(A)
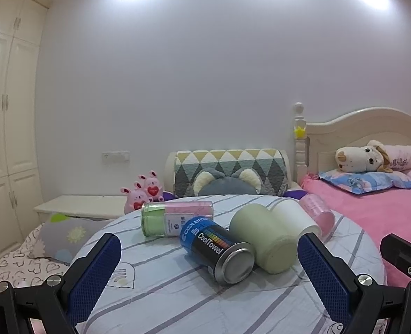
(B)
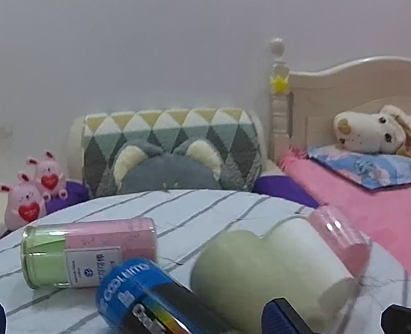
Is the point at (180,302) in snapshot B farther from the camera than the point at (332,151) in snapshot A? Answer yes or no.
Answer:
No.
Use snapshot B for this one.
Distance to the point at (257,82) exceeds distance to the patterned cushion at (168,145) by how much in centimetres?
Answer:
19 cm.
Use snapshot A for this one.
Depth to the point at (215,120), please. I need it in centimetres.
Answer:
138 cm.
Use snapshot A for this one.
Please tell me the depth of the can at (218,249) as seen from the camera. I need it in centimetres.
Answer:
25 cm.
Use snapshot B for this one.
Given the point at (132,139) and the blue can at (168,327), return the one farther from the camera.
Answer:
The point at (132,139).
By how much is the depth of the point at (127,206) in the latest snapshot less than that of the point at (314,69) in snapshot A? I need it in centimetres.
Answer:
75 cm.
